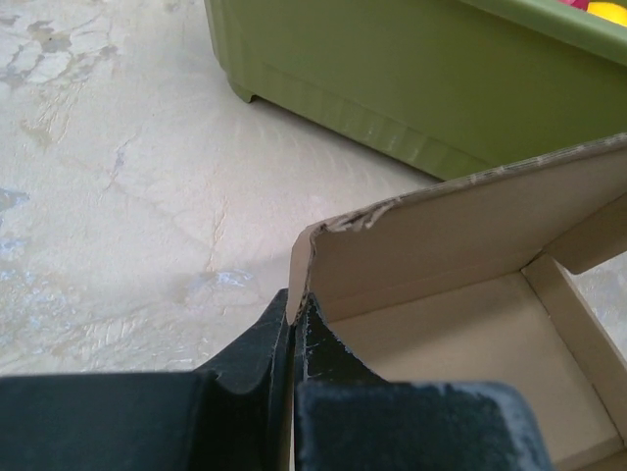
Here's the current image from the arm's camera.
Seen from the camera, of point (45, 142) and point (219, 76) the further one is point (219, 76).
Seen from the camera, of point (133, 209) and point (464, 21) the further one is point (133, 209).
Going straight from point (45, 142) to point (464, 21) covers 30.7 cm.
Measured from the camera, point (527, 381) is 24.7 cm away.
